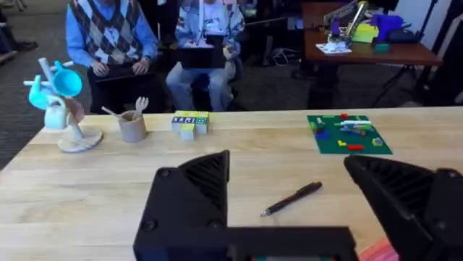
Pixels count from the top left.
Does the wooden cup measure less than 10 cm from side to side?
yes
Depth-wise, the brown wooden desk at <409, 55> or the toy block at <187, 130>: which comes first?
toy block
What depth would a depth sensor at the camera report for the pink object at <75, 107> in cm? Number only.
63.4
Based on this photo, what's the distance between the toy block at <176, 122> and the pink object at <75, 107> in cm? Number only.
24.1
